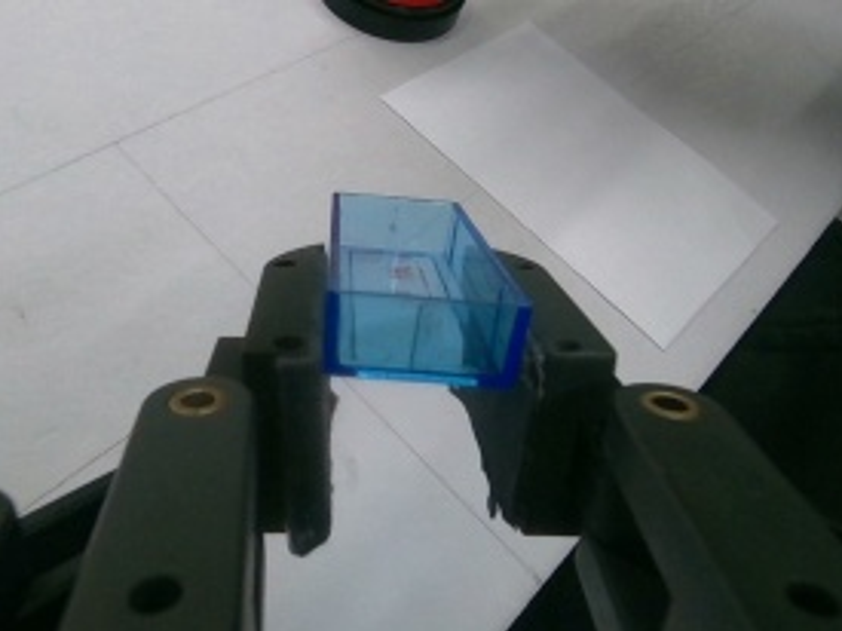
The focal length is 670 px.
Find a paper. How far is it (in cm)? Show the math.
Location: (650, 222)
Opposite edges: (463, 56), (721, 287)
Apparent size = √((721 − 463)² + (287 − 56)²) = 346 px
Actual size ≈ 14.8 cm
Depth = focal length × actual size ÷ apparent size = 670 × 14.8 ÷ 346 = 28.7 cm
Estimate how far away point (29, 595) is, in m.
0.064
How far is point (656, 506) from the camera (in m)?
0.067
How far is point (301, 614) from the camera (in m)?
0.170
